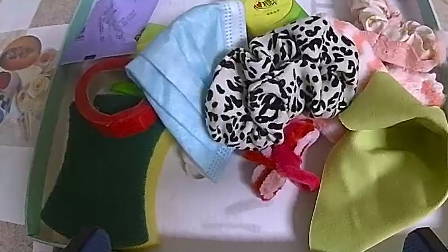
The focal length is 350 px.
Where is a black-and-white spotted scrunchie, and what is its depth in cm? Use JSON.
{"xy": [281, 81], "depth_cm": 17.9}
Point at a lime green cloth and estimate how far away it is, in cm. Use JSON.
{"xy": [384, 173], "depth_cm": 19.2}
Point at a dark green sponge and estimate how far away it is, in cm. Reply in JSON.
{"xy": [101, 173], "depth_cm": 19.7}
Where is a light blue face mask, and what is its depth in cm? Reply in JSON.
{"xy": [184, 77], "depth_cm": 18.9}
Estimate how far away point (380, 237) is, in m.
0.173
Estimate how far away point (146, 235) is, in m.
0.188
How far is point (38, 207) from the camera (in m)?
0.199
